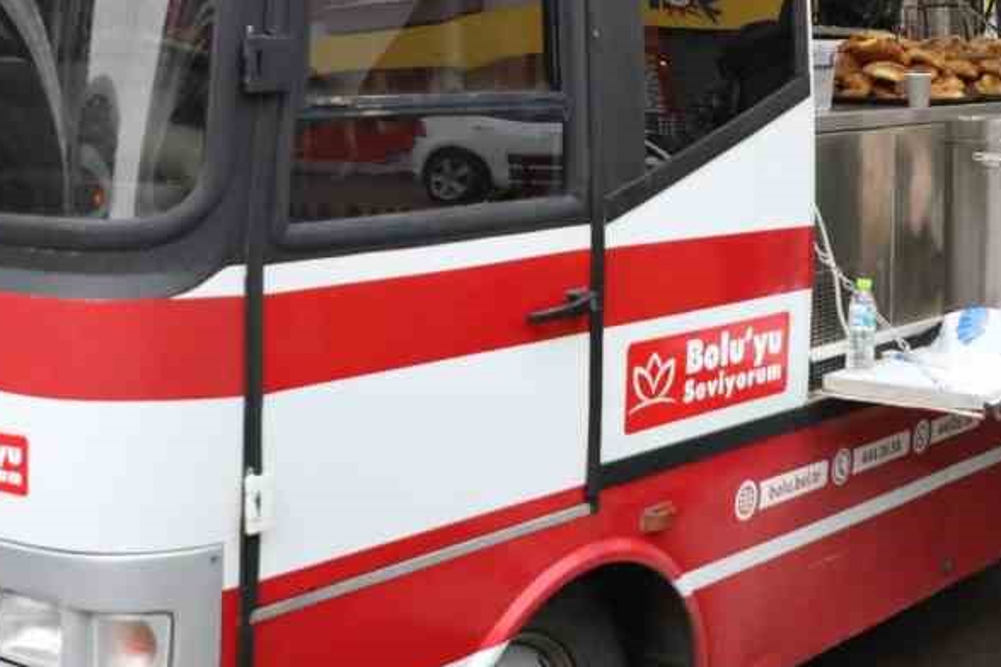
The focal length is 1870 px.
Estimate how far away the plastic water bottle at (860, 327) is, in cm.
465.6
